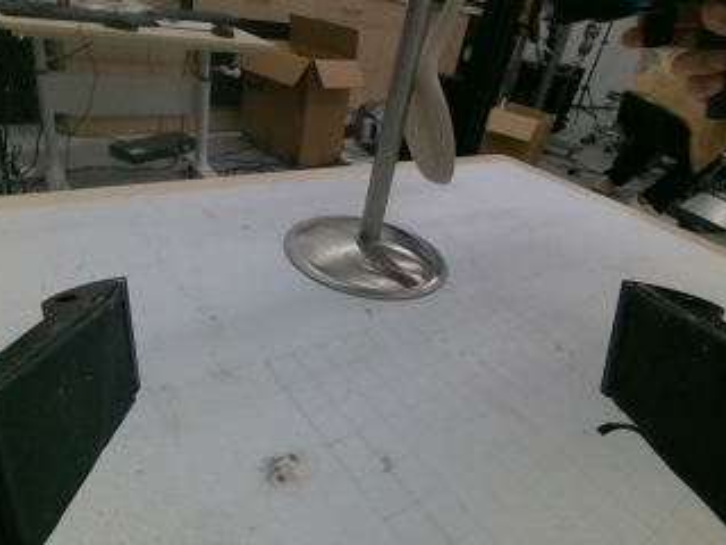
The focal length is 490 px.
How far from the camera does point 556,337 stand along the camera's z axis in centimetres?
40.0

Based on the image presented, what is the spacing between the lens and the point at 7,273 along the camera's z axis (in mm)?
331

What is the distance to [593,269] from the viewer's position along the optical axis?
1.726ft

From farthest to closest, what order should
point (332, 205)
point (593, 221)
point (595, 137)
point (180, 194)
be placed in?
point (595, 137)
point (593, 221)
point (332, 205)
point (180, 194)

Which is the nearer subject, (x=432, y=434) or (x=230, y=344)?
(x=432, y=434)

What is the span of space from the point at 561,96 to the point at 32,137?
337.2 centimetres

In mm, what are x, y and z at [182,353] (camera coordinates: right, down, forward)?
(-113, 51, 300)

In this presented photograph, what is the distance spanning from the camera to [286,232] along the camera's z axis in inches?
18.41

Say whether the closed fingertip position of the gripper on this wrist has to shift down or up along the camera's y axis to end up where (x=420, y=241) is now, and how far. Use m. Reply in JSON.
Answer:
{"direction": "up", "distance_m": 0.037}

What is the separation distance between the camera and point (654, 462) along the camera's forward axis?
304mm

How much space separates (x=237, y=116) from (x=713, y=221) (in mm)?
2631

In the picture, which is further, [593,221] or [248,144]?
[248,144]

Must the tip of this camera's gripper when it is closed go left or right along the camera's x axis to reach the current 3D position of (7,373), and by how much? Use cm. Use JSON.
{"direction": "left", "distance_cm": 4.1}

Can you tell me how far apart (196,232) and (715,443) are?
0.417m

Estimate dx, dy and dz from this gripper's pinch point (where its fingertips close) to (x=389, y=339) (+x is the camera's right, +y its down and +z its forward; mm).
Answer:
(18, 40, 240)

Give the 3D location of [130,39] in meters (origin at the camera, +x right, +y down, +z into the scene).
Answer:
(-0.676, -0.676, 1.370)

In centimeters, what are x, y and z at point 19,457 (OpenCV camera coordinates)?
(-4.0, 2.2, 5.4)

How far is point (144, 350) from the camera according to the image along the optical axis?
0.294m

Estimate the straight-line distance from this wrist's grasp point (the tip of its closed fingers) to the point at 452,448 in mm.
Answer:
195

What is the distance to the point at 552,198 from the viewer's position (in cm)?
70.1

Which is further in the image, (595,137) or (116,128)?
(595,137)

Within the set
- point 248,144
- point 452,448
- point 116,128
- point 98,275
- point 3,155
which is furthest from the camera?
point 248,144

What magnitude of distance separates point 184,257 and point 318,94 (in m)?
2.083

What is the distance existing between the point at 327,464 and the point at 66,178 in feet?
6.773

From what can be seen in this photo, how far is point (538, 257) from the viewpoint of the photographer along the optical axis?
523 mm

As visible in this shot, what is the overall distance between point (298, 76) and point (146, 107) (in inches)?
27.13

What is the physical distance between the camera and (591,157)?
3.336m
